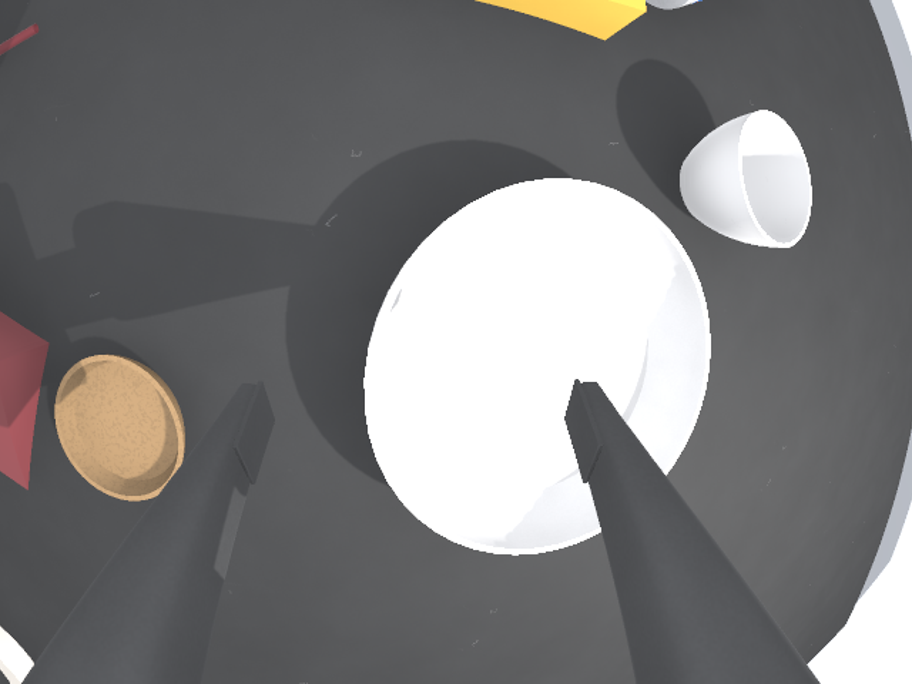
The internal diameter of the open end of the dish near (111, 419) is 0.056m.
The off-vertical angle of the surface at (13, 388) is 0 deg.
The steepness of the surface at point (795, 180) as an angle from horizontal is 87 deg.
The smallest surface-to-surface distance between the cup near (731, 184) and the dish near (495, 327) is 0.030m.
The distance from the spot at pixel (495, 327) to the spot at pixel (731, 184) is 0.111m.
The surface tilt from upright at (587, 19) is 0 deg.
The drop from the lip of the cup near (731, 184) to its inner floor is 0.044m.
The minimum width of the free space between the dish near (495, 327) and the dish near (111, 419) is 0.071m.
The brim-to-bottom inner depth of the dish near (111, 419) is 0.009m.
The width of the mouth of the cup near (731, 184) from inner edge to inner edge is 0.055m.
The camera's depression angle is 72 deg.
